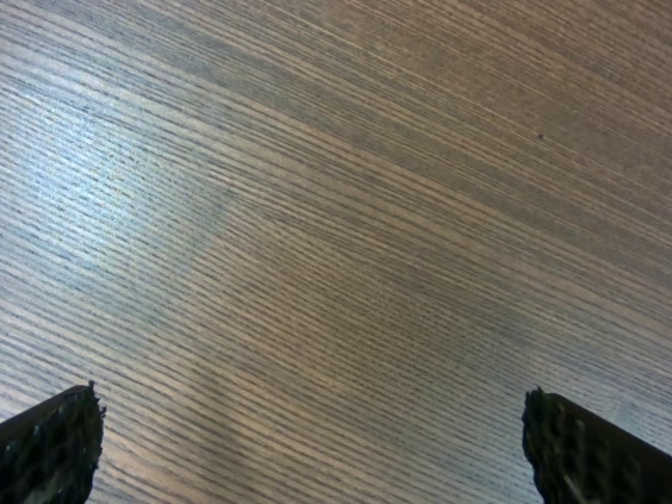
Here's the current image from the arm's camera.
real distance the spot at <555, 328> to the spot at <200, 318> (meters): 0.130
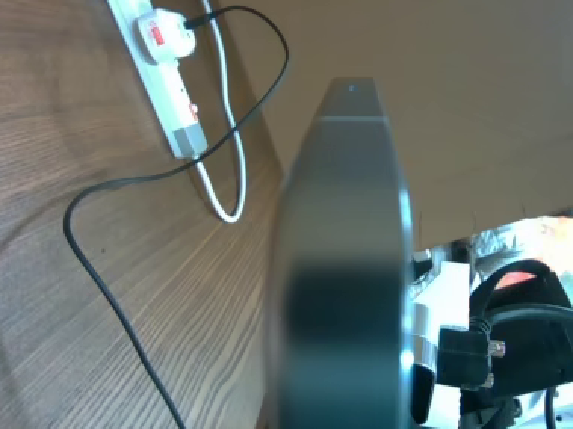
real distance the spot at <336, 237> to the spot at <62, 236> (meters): 0.351
